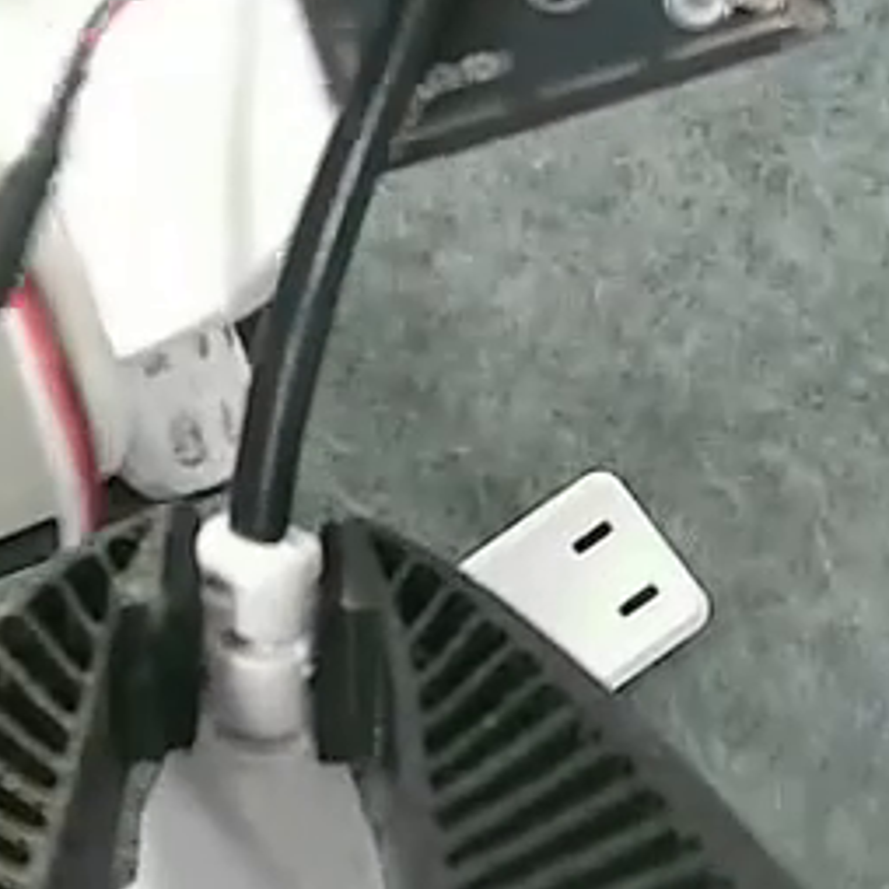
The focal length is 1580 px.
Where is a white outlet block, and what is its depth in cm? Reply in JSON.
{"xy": [586, 575], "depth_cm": 27.7}
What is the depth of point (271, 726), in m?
0.130
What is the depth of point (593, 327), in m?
0.304
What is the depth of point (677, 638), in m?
0.276
